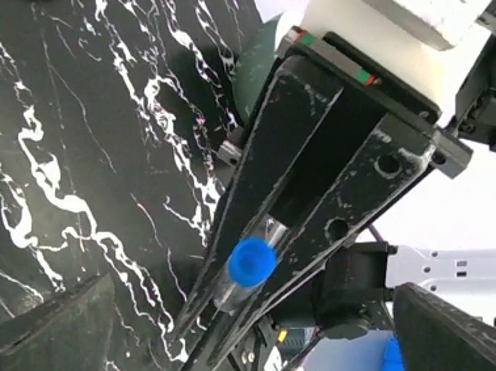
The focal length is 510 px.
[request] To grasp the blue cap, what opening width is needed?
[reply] 1.4 cm
